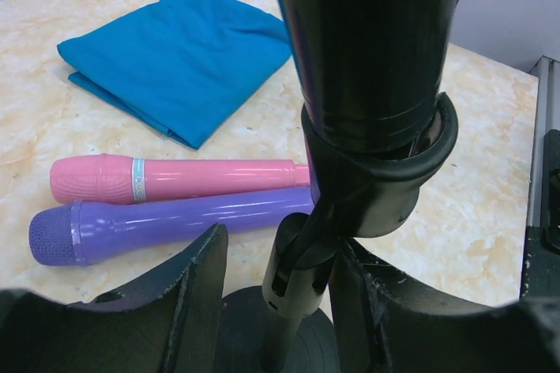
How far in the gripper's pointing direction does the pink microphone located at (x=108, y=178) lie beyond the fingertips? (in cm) 9.8 cm
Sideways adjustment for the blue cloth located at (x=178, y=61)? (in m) left by 0.116 m
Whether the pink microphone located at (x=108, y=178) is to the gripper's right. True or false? false
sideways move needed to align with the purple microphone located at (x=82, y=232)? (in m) left by 0.133 m
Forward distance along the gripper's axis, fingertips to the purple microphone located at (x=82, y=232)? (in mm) 46 mm
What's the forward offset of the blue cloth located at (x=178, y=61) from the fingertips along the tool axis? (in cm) 29.3 cm
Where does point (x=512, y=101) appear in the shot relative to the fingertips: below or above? above
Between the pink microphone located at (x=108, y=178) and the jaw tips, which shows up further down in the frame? the jaw tips
